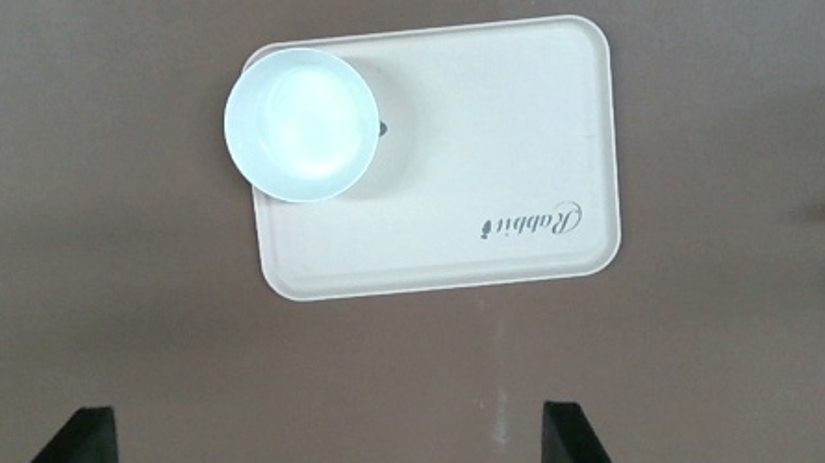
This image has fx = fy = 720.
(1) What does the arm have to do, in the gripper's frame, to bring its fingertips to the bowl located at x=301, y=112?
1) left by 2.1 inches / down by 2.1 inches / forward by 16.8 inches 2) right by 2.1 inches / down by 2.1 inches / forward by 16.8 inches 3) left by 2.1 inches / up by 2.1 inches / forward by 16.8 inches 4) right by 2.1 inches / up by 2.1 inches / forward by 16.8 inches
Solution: 3) left by 2.1 inches / up by 2.1 inches / forward by 16.8 inches
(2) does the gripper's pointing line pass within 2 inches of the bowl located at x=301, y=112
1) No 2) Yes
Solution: 1) No
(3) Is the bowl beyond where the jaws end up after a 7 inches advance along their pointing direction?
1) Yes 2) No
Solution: 1) Yes
